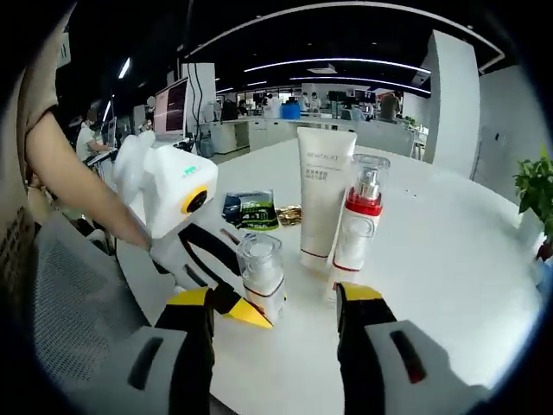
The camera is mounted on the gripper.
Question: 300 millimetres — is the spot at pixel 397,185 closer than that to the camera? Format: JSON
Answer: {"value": false}

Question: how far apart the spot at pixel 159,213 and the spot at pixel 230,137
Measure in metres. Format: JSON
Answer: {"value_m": 3.771}

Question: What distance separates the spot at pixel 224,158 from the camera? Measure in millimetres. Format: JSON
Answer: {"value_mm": 3294}

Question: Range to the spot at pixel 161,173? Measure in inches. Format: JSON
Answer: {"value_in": 3.9}

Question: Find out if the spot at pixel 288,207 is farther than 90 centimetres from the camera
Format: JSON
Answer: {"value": false}

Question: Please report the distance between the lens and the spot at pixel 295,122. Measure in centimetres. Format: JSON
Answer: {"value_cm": 248.8}

